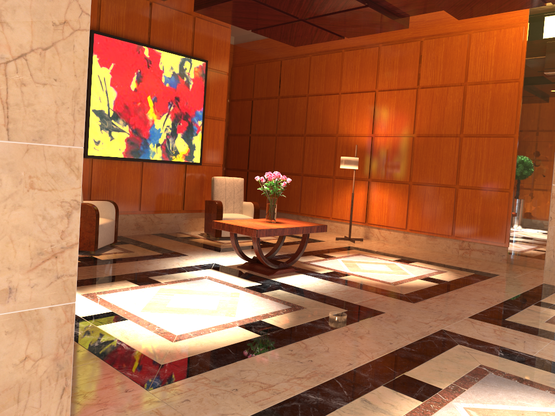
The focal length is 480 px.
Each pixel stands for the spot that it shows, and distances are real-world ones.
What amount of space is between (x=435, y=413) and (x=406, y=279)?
3.18m

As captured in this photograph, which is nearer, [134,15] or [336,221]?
[134,15]

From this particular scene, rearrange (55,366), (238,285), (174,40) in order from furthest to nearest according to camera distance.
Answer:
(174,40) > (238,285) > (55,366)

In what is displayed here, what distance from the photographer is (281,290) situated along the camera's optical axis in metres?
4.60

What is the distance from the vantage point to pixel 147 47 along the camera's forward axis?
7131mm

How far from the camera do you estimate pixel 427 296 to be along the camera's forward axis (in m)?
4.78

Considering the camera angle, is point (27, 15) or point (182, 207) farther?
point (182, 207)

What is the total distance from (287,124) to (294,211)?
5.99ft

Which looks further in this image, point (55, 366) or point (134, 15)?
point (134, 15)

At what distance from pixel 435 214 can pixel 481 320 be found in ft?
12.7

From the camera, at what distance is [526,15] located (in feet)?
22.7

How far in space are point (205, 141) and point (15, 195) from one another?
652cm

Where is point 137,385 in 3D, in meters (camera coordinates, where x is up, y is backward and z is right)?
(-1.01, -2.47, -0.72)

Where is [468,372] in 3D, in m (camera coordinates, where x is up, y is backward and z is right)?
(-1.12, -2.93, 1.16)

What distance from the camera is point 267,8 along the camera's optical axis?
21.0 feet

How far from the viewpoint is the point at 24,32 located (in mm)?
1649

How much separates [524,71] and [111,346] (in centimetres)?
663

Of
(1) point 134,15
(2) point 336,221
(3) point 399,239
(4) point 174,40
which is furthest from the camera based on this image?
(2) point 336,221

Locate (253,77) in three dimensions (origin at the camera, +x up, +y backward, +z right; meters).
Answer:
(2.50, -10.76, -0.53)

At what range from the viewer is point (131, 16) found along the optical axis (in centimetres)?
698

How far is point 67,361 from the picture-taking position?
1850mm

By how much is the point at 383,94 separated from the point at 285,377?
261 inches

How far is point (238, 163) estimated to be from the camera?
1104 cm
